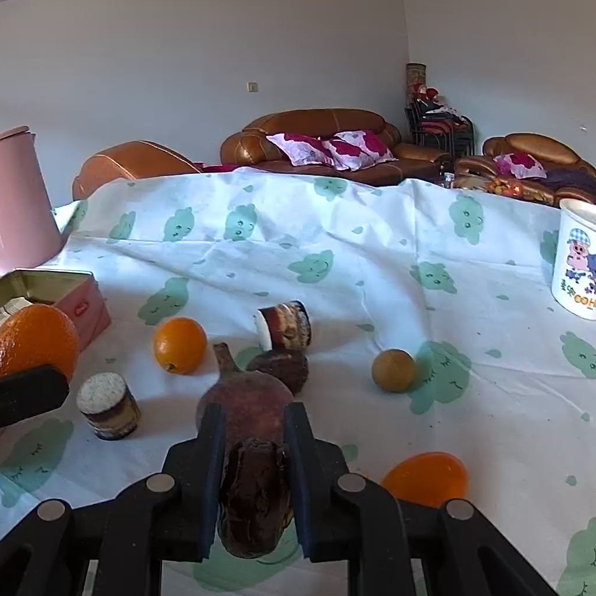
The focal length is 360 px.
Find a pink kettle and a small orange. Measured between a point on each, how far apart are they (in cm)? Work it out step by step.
Pink kettle: at (0, 199), depth: about 40.3 cm
Small orange: at (180, 345), depth: about 23.1 cm
Difference in the image plane: about 36.5 cm
Depth difference = 40.3 - 23.1 = 17.2 cm
Straight-line distance = sqrt(difference in the image plane^2 + depth difference^2) = sqrt(36.5^2 + 17.2^2) = 40.3 cm
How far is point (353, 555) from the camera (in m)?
0.064
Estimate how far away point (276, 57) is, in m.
2.540
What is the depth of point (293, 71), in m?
2.685
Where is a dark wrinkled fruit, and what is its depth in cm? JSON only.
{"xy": [254, 504], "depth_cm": 9.3}
